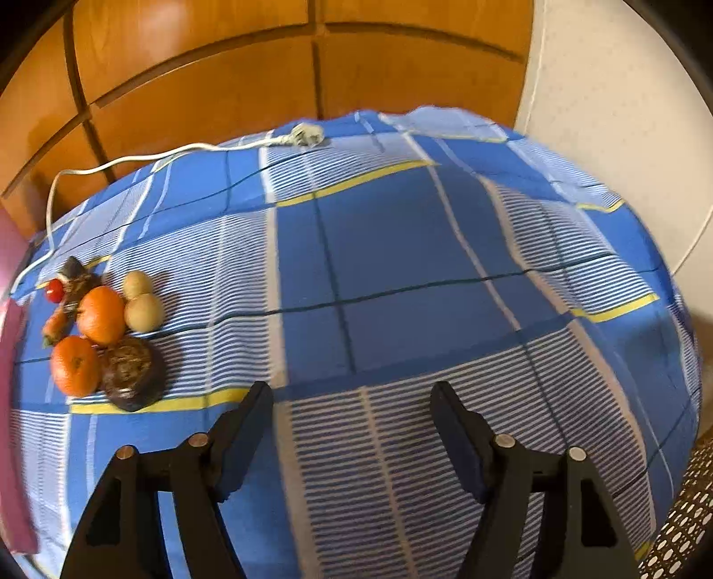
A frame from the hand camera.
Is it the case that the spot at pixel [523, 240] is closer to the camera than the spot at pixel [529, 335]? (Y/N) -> N
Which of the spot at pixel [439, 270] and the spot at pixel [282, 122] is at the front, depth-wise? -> The spot at pixel [439, 270]
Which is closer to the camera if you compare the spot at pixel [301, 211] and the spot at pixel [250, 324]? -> The spot at pixel [250, 324]
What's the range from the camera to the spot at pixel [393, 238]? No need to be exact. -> 18 cm
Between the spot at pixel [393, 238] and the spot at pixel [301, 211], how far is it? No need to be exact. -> 7 cm
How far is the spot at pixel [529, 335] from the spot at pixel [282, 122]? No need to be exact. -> 42 cm
